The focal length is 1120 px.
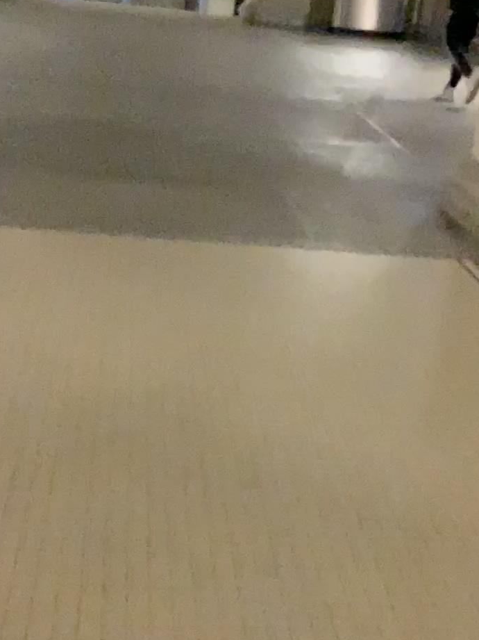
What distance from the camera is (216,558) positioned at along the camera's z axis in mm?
2304

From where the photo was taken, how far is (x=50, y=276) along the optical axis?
13.0 feet

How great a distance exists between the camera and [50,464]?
2635mm

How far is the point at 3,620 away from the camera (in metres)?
2.02

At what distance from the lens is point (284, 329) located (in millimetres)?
3692

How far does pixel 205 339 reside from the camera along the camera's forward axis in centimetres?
352

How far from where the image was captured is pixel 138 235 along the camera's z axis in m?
4.60

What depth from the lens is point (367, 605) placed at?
2.18 meters

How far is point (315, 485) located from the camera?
266 centimetres
